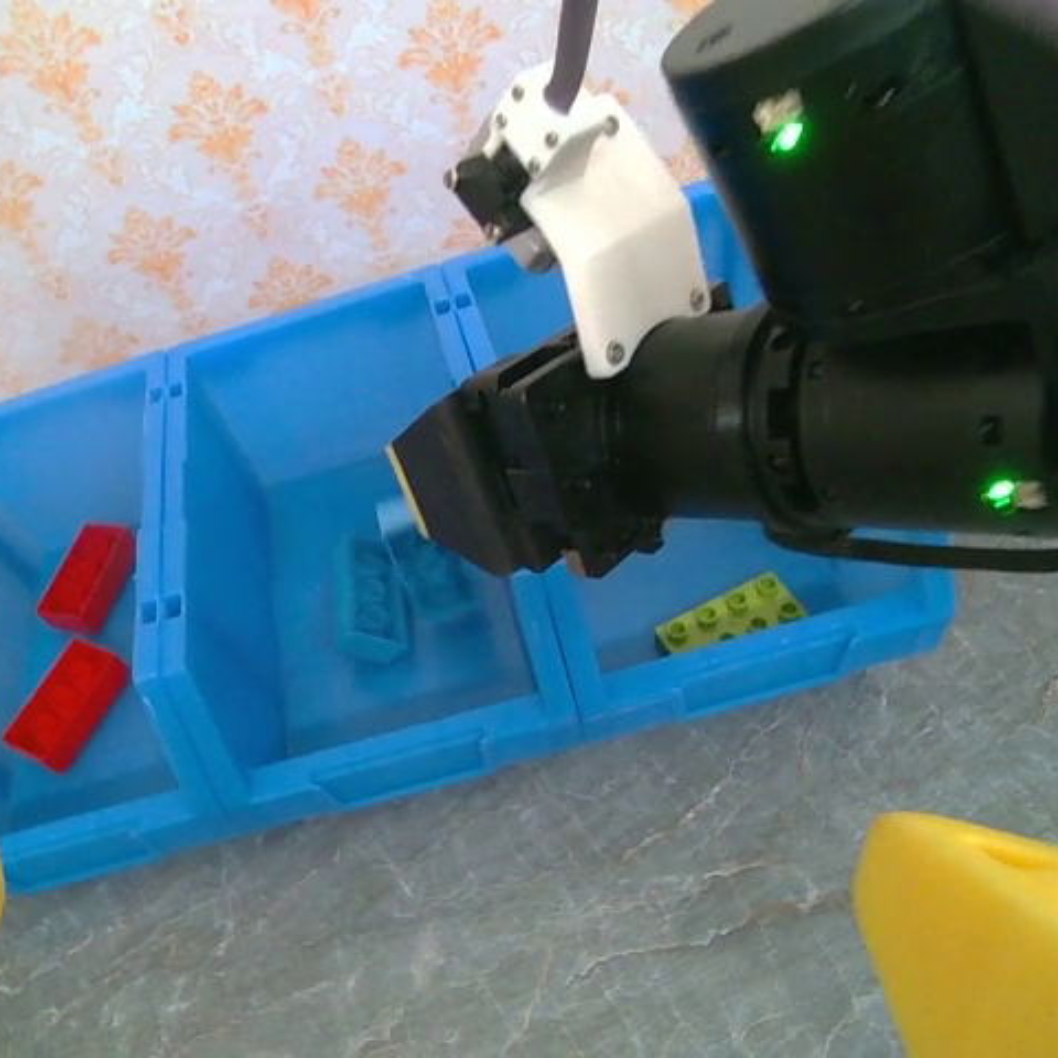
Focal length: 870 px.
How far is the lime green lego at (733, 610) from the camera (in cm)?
40.2
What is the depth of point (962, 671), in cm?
37.6
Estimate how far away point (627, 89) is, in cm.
52.9
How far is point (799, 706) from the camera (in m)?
0.384
